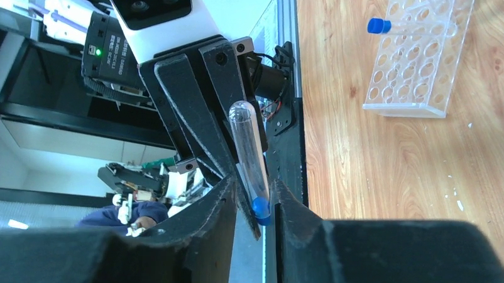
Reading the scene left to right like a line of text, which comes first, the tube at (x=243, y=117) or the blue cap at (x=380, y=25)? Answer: the tube
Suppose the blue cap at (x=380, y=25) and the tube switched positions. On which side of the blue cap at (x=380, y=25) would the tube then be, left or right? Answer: right
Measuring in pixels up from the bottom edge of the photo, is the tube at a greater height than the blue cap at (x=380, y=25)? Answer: no
